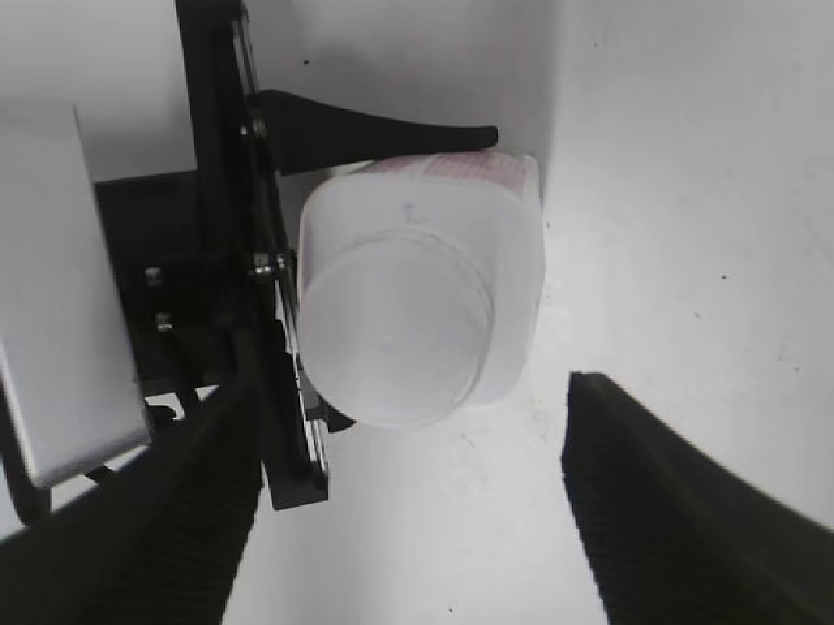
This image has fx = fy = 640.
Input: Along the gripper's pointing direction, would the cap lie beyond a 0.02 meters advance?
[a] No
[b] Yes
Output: [a]
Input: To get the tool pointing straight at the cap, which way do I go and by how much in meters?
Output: 0.003 meters to the left, then 0.016 meters up
